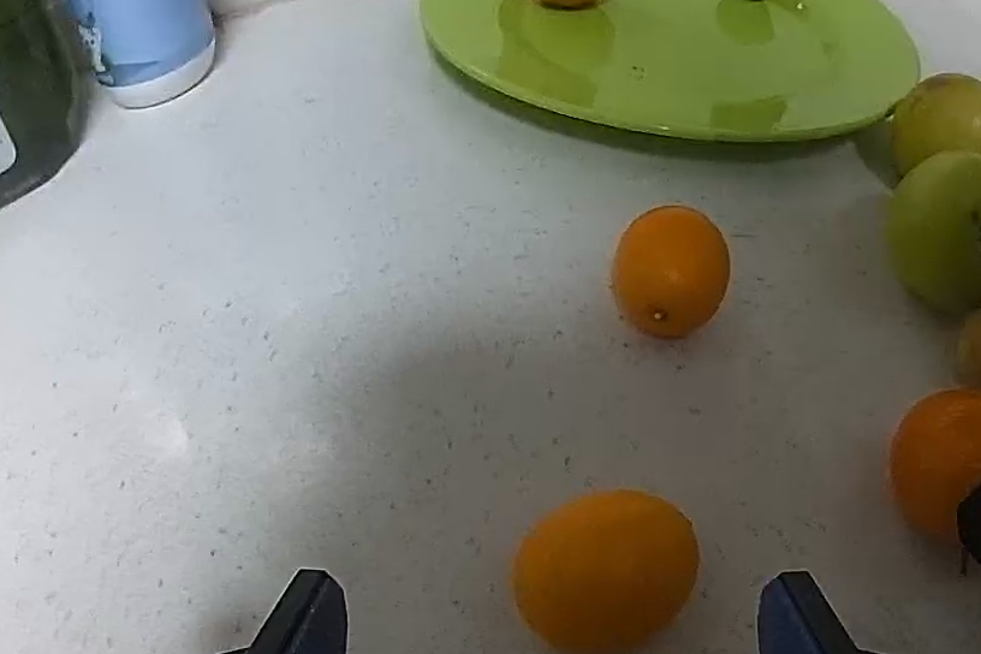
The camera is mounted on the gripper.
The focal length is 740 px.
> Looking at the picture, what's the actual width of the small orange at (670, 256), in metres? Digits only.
0.031
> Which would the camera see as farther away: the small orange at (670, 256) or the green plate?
green plate
